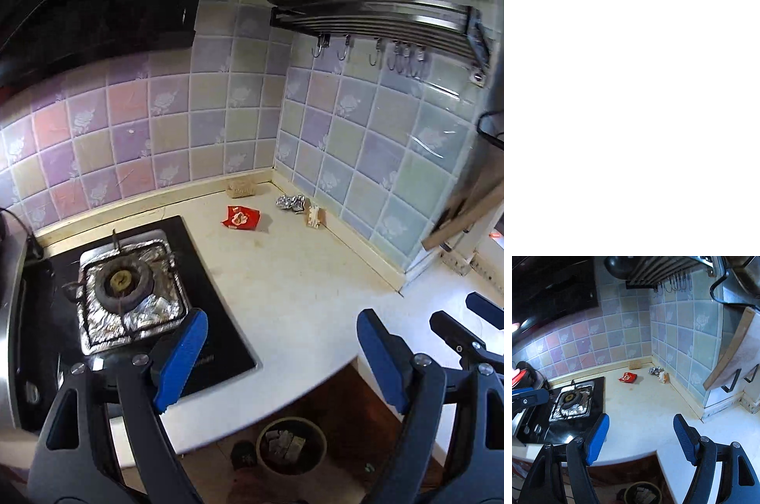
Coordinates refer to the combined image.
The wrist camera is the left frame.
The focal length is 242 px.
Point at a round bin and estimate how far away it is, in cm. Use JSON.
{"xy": [291, 447], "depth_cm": 70.4}
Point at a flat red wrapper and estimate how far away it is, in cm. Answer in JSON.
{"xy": [241, 218], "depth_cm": 54.6}
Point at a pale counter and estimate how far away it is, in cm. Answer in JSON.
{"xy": [290, 280], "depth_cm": 46.6}
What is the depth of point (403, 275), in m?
0.465
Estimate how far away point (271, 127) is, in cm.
63.1
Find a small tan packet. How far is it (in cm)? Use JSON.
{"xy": [314, 216], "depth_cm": 57.2}
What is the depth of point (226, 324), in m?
0.372
